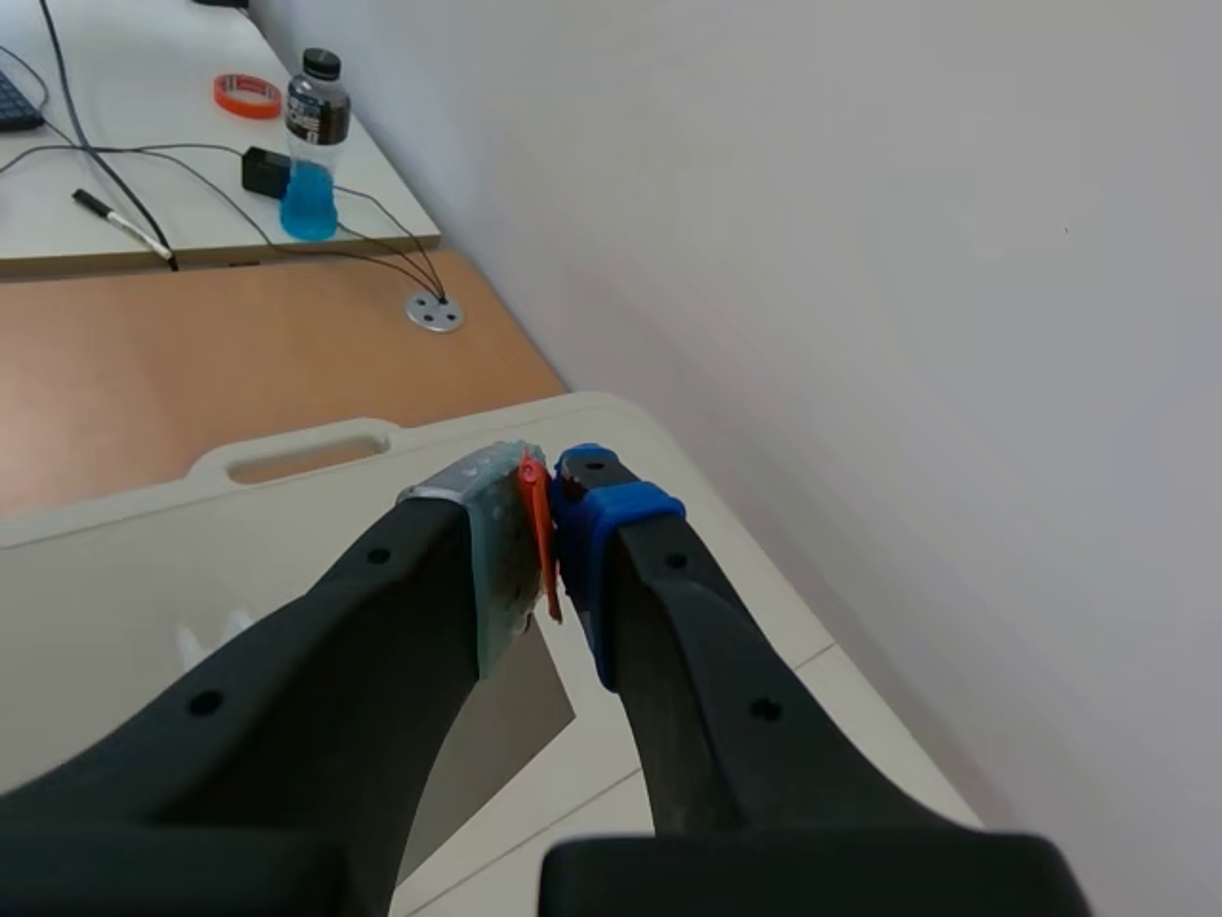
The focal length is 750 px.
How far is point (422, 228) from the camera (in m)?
1.046
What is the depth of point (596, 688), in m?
0.445
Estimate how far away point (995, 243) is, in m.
0.522
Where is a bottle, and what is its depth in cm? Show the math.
Pixel: (319, 106)
Opposite edges: (312, 240), (321, 49)
Size in the image = sqrt((321 - 312)^2 + (240 - 49)^2) = 191 px
True size ≈ 22.6 cm
Distance from the camera = focal length * true size / size in the image = 750 * 22.6 / 191 = 88.7 cm
